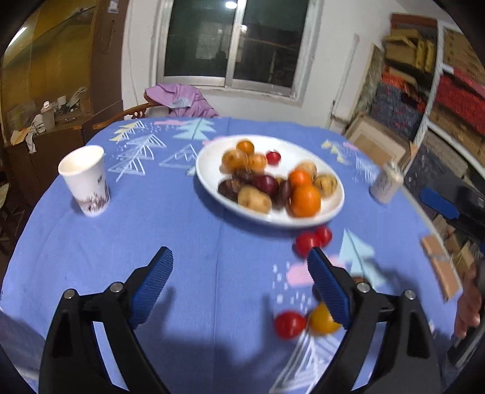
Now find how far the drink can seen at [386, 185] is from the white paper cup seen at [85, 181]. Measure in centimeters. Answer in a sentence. The distance of the white paper cup from the drink can is about 54.1cm.
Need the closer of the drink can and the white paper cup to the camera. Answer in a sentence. Weighing the drink can against the white paper cup for camera distance, the nearer is the white paper cup.
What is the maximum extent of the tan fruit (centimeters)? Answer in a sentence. The length of the tan fruit is about 4.5cm.
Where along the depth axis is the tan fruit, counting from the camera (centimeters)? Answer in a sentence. The camera sees the tan fruit at a depth of 22.3cm.
